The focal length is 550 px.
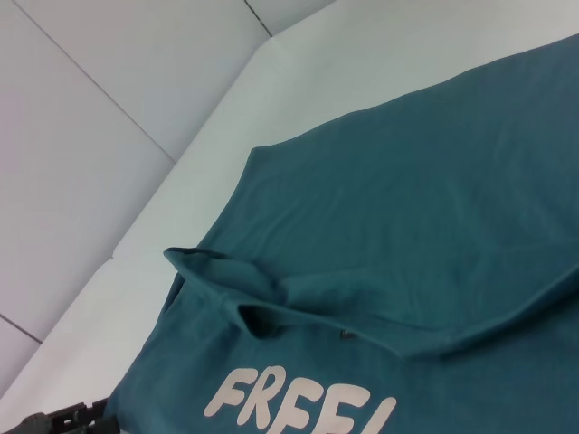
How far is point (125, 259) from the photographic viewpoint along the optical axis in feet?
2.731

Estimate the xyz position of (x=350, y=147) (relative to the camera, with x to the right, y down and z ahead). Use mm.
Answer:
(62, -79, 605)

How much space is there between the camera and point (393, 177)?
1.674 feet

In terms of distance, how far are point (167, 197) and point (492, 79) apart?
555 millimetres

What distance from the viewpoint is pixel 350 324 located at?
40.8 centimetres

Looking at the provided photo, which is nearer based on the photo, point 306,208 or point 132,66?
point 306,208

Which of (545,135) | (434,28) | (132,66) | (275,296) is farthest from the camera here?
(132,66)

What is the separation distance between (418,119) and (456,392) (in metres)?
0.312

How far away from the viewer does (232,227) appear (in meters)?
0.655

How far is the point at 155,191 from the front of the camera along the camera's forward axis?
3.237 feet

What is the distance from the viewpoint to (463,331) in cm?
33.7

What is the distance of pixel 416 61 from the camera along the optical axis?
649mm

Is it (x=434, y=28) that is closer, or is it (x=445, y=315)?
(x=445, y=315)

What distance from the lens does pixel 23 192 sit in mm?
833

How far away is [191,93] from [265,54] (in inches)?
6.87

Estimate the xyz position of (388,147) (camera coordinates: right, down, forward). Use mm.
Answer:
(95, -72, 553)

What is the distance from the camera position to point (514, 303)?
0.332 metres

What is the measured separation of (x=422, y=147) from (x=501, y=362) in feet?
0.827

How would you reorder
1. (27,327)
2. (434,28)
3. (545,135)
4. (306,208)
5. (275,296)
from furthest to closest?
(27,327) > (434,28) > (306,208) > (275,296) > (545,135)

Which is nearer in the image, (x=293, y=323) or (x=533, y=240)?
(x=533, y=240)

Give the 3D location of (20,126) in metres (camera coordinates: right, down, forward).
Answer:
(-0.414, -0.141, 0.836)

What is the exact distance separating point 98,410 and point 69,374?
18.3 centimetres

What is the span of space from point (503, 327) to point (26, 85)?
31.19 inches
